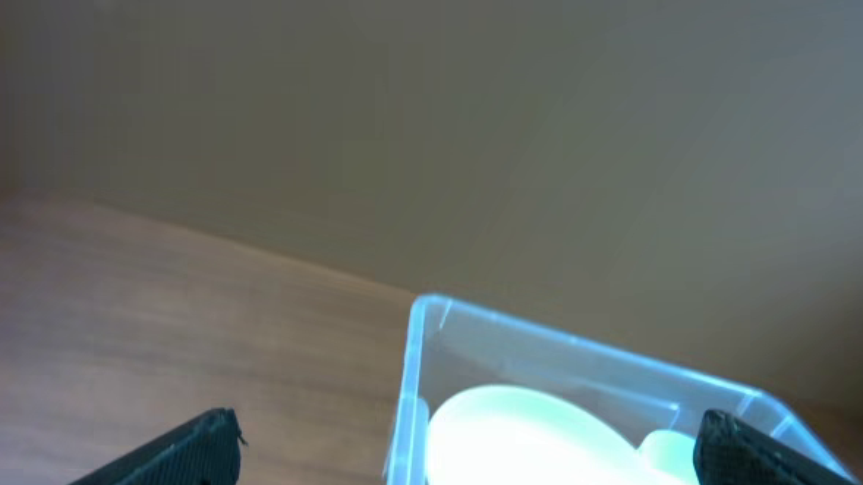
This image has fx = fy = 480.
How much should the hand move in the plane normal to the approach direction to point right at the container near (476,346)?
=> right 0.5 centimeters and down 18.3 centimeters
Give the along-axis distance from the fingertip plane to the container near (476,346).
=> around 28.3 centimeters
